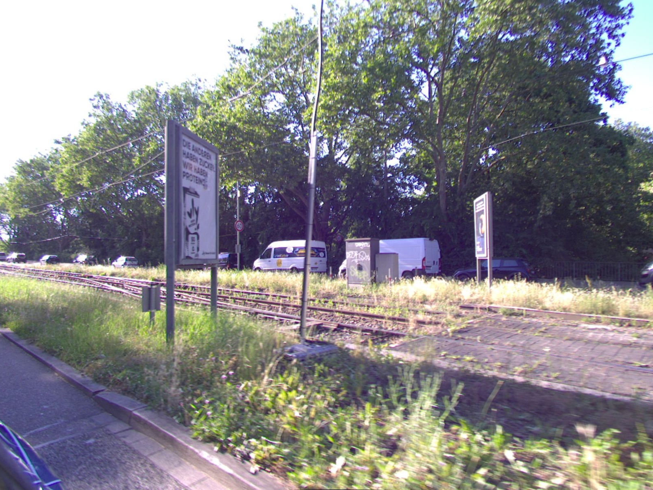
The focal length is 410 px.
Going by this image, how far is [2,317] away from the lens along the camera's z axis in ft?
29.6

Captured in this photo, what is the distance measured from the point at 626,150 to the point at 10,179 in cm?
9003

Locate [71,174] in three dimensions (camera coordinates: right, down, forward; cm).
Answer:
(-3048, -817, 5004)

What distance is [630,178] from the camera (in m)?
22.6

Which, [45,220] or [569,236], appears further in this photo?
[45,220]

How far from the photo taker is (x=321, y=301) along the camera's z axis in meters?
13.6

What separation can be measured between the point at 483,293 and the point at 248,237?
3043 cm

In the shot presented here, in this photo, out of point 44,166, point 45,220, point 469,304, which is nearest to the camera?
point 469,304

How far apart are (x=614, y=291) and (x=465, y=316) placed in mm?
3514

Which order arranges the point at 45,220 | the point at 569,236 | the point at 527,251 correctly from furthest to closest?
the point at 45,220, the point at 569,236, the point at 527,251

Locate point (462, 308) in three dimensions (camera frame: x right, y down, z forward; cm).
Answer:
(372, 167, 1096)

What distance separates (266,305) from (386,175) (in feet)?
65.3

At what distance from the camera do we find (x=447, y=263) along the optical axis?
87.6ft

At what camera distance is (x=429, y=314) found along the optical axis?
35.6 feet

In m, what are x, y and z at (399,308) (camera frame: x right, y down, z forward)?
(2.20, 1.83, 12.08)

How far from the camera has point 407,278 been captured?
14.9 meters

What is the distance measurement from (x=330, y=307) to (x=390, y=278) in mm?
3225

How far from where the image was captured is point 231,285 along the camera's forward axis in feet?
62.2

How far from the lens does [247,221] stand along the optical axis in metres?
43.5

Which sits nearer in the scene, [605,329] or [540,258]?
[605,329]

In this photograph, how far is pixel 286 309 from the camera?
12.5 meters

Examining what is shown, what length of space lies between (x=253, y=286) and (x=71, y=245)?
232 feet

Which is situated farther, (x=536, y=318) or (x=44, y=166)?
(x=44, y=166)
